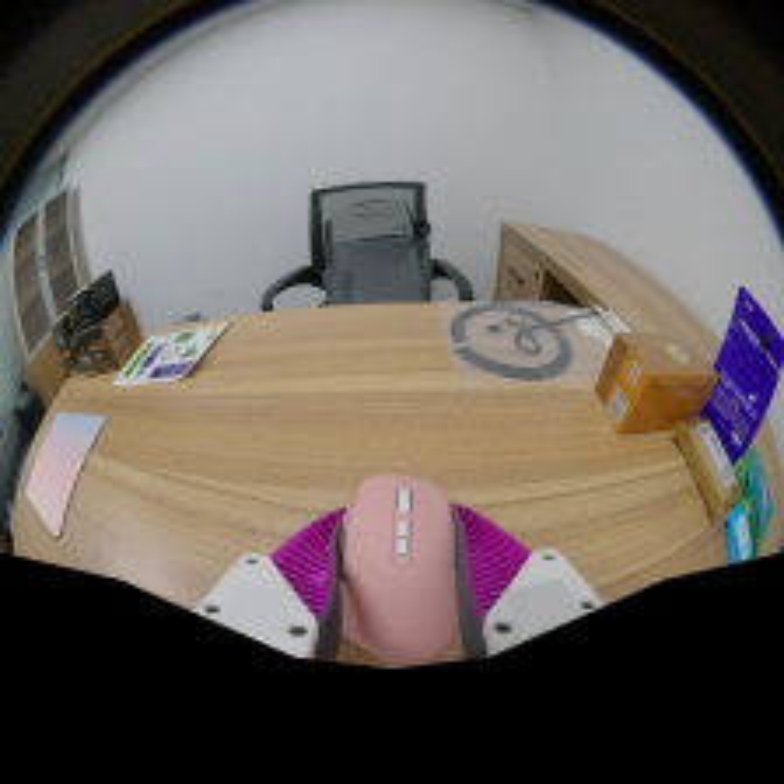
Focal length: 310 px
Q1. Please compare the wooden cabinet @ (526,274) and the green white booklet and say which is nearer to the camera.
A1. green white booklet

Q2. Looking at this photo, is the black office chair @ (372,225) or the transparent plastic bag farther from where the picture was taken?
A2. black office chair

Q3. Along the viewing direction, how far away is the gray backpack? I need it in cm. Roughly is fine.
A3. 88

